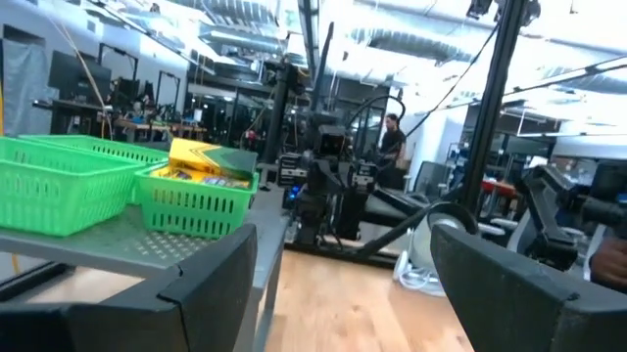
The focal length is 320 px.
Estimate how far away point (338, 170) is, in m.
0.55
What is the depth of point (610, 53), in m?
3.80
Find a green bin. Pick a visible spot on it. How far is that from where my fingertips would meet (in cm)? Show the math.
Where the fingertips would meet: pixel (345, 234), depth ≈ 11.0 cm
Green bin: pixel (190, 208), depth ≈ 30.8 cm
Ahead = object depth − fingertip depth = 30.8 − 11.0 = 19.8 cm
Right of the fingertips ≈ -13.2 cm
Down from the fingertips ≈ 1.0 cm
Straight-line distance = √(ahead² + right² + down²) = √(19.8² + (-13.2)² + 1.0²) = 23.8 cm
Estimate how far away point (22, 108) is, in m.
4.40
